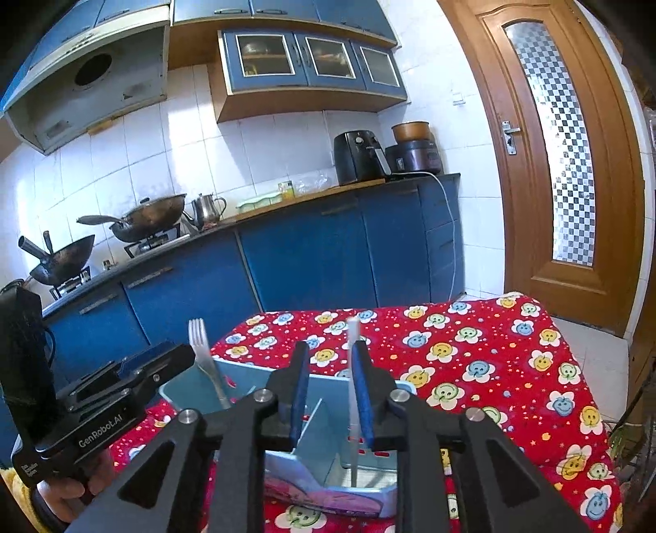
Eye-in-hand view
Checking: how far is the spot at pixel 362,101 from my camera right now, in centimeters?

Looks like 119.7 centimeters.

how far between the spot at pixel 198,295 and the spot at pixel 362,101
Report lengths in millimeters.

My estimate is 1367 millimeters.

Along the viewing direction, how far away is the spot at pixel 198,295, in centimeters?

Its depth is about 66.3 centimeters.

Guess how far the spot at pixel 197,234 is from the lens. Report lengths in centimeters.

Approximately 62.6 centimeters.

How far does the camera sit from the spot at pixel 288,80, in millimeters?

Approximately 828 millimeters.

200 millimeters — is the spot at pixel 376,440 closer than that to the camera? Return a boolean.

True

